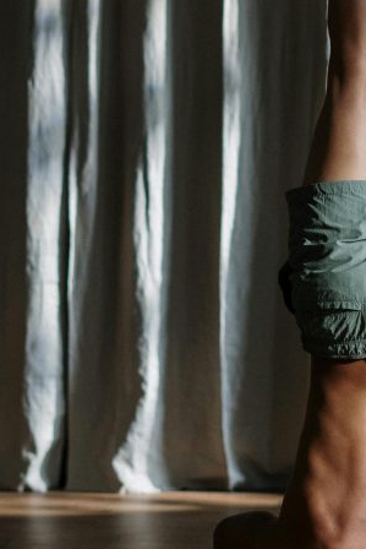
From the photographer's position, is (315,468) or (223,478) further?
(223,478)

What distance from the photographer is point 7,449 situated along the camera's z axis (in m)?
4.15

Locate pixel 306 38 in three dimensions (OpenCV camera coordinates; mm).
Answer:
(407, -775, 4064)

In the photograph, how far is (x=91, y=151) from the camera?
4.07 m

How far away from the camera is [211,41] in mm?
4092

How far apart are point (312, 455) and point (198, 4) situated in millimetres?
2211

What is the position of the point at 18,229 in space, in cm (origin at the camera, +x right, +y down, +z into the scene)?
(-54, -15, 411)

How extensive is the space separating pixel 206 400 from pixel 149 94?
3.33ft

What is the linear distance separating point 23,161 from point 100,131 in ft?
0.90

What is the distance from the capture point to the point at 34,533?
11.7 feet

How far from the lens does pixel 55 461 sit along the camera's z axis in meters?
4.15

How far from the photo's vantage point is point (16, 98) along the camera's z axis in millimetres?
4138

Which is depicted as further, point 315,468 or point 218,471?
point 218,471

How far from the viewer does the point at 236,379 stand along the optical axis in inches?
162

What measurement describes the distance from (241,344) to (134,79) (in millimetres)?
941

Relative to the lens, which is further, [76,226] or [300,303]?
[76,226]

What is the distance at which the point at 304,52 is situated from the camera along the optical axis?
4.06m

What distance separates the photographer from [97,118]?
4082 mm

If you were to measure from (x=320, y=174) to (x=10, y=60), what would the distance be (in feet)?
6.81

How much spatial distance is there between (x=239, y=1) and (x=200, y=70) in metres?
0.26

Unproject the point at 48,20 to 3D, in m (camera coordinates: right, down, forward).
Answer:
(-0.44, -0.83, 4.06)
